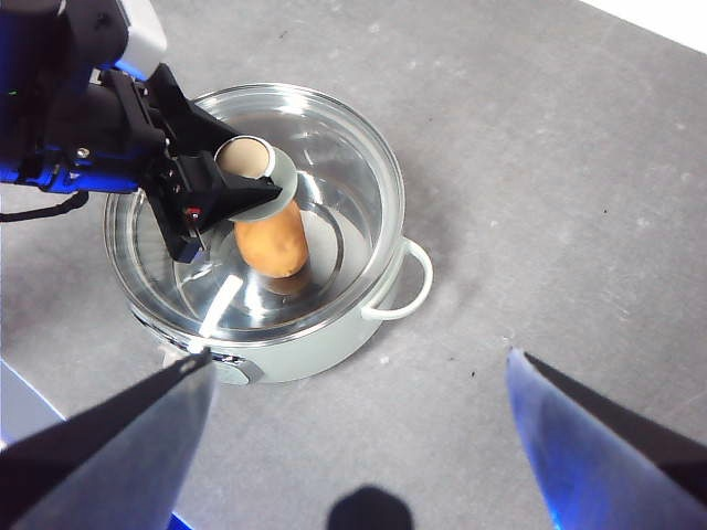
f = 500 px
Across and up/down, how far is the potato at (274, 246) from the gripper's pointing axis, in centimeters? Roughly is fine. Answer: left by 7 cm, down by 7 cm
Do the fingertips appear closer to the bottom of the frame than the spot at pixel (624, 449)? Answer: no
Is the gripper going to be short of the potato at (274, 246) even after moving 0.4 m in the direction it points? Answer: no
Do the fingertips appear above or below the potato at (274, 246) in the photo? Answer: below
